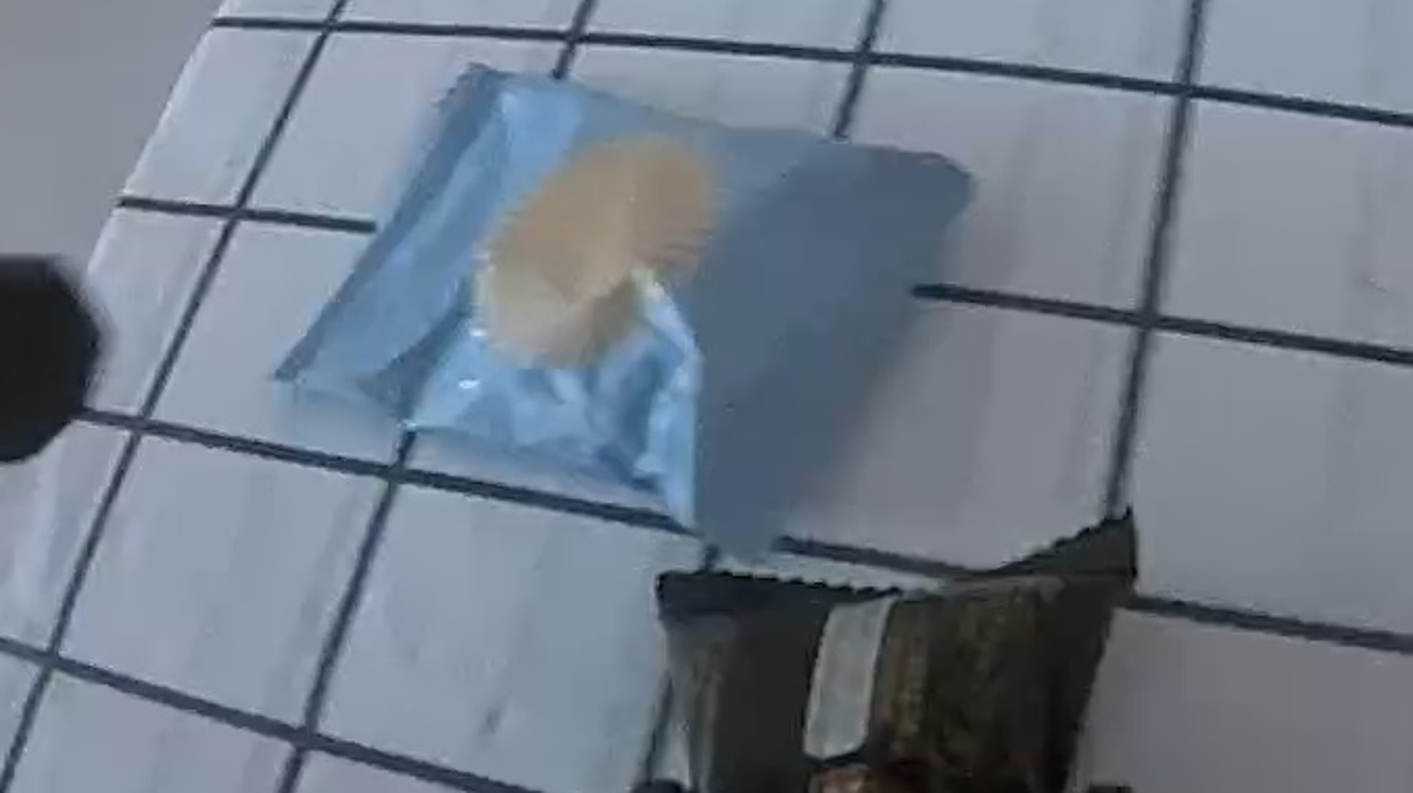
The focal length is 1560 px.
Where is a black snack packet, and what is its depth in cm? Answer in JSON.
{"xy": [900, 769], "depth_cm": 12.8}
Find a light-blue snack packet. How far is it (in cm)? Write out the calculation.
Pixel: (610, 307)
Edges: (555, 463), (684, 120)
Size in the image = sqrt((684 - 555)^2 + (463 - 120)^2) = 366 px
True size ≈ 4.9 cm
Depth = focal length * true size / size in the image = 1560 * 4.9 / 366 = 20.9 cm
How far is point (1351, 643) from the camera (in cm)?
17.9
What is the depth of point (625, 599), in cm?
19.6
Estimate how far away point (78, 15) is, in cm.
26.9
